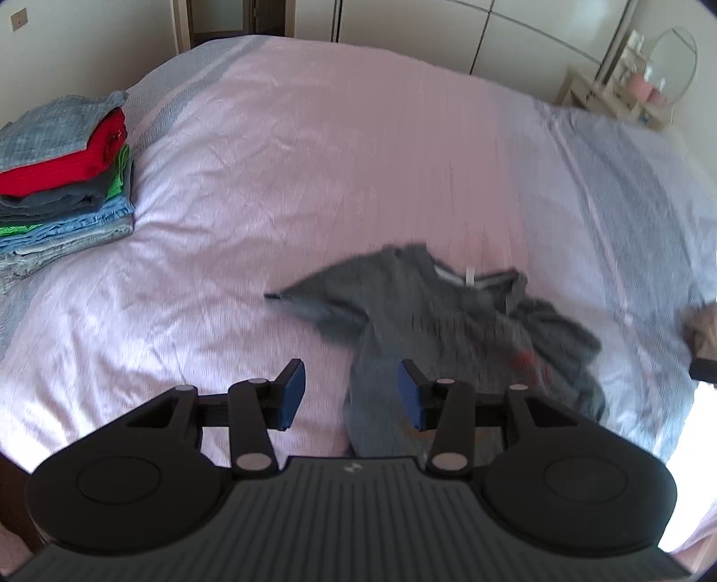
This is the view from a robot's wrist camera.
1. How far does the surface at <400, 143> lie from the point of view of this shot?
0.686 m
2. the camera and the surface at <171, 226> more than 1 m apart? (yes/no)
no
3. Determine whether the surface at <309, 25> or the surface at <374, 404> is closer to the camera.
the surface at <374, 404>
